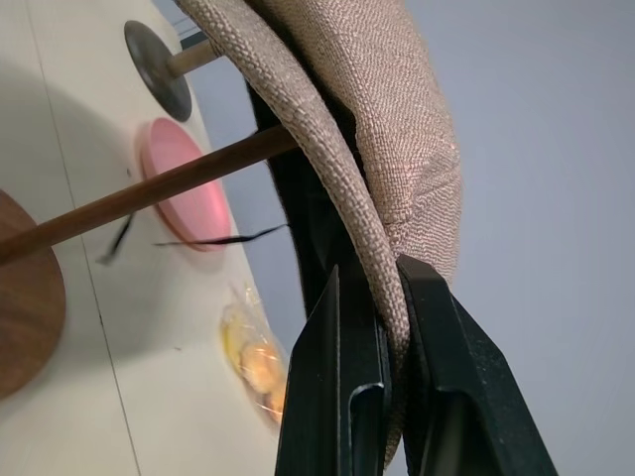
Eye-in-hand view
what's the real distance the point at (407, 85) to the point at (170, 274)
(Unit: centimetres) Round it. About 35 cm apart.
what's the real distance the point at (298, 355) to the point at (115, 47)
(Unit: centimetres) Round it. About 55 cm apart.
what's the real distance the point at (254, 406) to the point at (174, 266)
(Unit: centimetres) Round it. About 18 cm apart.
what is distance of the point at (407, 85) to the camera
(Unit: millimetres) I'd say 98 mm.
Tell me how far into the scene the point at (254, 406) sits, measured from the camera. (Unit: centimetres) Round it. That's 45 cm.
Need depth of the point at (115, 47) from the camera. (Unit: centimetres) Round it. Its depth is about 49 cm.
